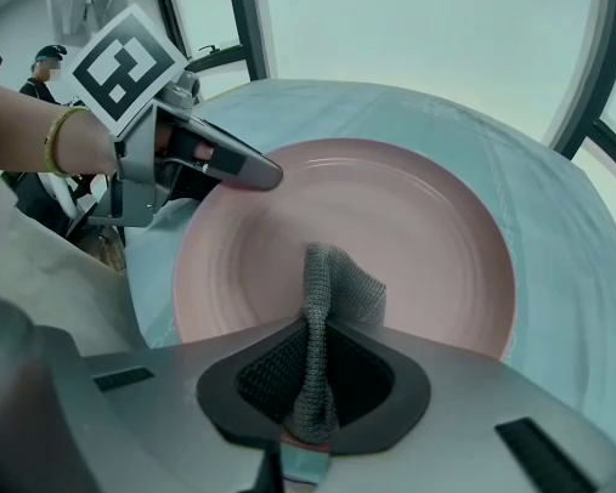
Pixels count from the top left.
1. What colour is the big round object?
The big round object is pink.
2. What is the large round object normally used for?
serving food
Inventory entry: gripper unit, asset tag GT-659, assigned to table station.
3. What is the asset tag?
The asset tag is GT-659.
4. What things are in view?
plate, knitted cloth, tablecloth, two grippers, person, windows
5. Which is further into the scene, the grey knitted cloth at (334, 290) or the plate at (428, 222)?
the plate
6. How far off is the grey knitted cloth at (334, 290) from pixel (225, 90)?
1727 millimeters
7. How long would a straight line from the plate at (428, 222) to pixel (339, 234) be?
85 millimeters
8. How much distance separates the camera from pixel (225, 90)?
1094 millimeters
